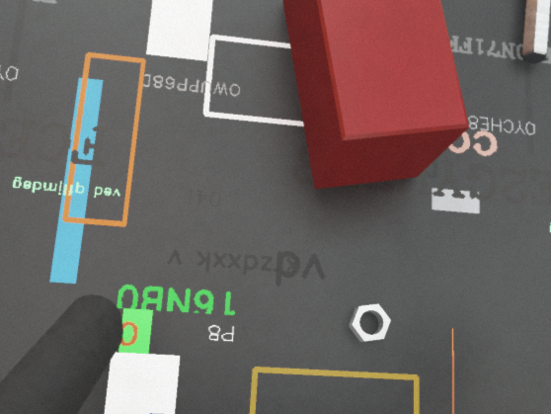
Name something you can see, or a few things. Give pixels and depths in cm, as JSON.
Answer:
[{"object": "box", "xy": [371, 66], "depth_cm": 15.3}, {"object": "nut", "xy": [381, 320], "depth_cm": 17.7}]

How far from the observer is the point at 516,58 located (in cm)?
20.7

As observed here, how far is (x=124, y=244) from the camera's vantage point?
179 millimetres

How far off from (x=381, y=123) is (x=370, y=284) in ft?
0.175

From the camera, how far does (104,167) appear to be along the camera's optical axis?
0.603ft

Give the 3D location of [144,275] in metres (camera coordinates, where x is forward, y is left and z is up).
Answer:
(0.177, 0.036, -0.019)

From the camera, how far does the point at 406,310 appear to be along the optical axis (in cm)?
18.2

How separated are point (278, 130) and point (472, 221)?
0.212 feet

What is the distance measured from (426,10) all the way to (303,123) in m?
0.050

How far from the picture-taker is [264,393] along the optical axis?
17.2 cm

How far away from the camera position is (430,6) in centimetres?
15.9

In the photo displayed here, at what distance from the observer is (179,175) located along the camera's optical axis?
18.5 cm

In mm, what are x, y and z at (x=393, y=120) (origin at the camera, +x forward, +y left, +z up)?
(151, -28, 21)

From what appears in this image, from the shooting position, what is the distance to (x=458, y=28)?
0.681ft
